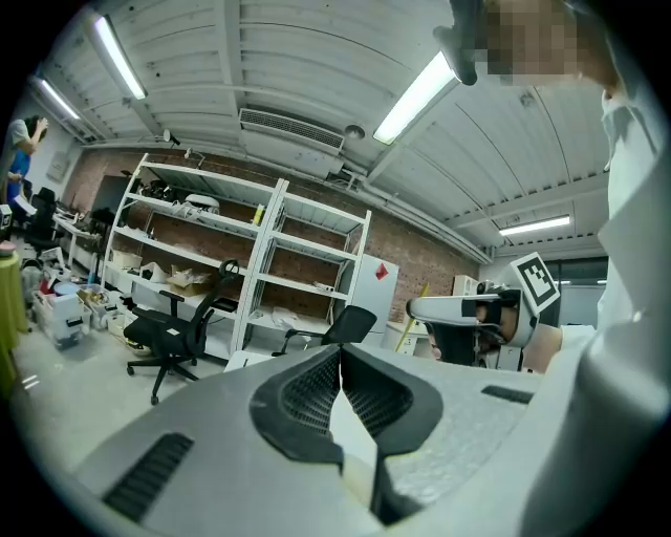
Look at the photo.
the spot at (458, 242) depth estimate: 282.4 cm.
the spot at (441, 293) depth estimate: 299.3 cm.
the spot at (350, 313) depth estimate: 131.8 cm.
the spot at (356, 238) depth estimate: 245.0 cm.
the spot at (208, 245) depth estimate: 178.9 cm.
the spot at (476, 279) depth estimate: 346.5 cm.
